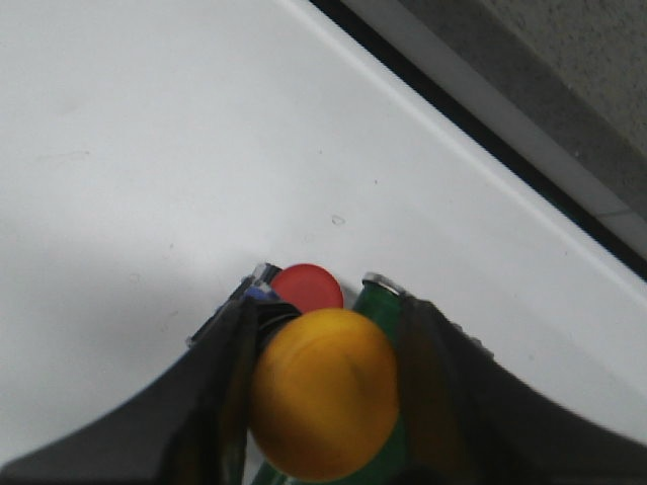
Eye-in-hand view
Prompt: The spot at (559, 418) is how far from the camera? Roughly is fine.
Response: 73 mm

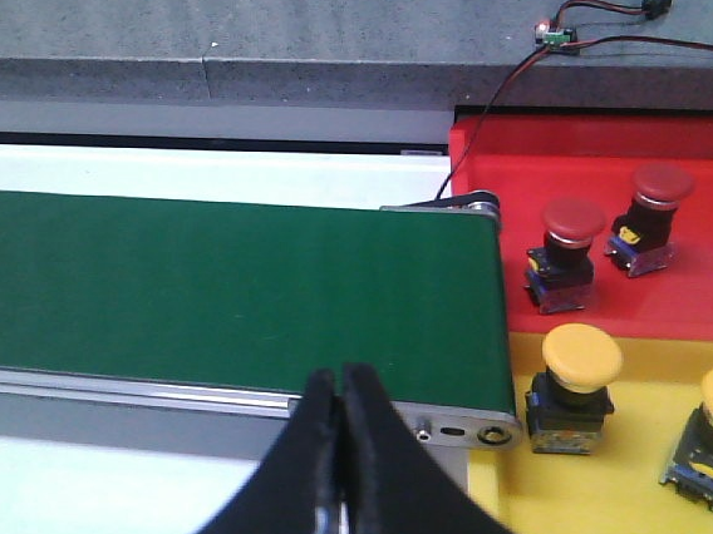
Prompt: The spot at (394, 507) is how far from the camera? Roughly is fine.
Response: 71 mm

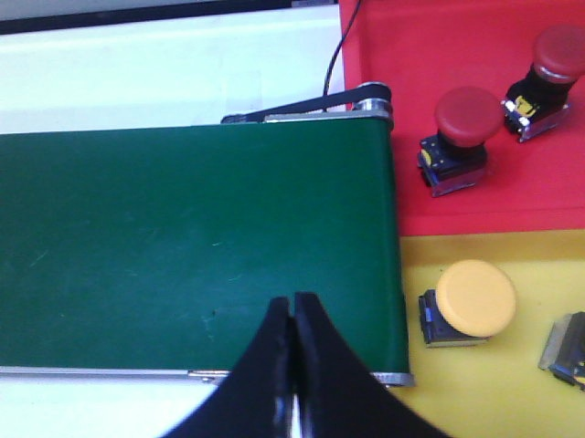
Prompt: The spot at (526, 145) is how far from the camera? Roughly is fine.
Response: 336 mm

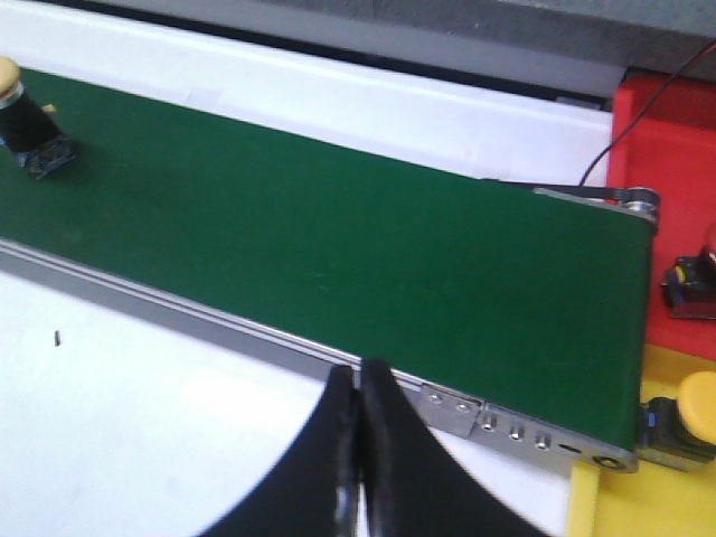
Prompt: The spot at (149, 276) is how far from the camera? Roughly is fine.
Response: 343 mm

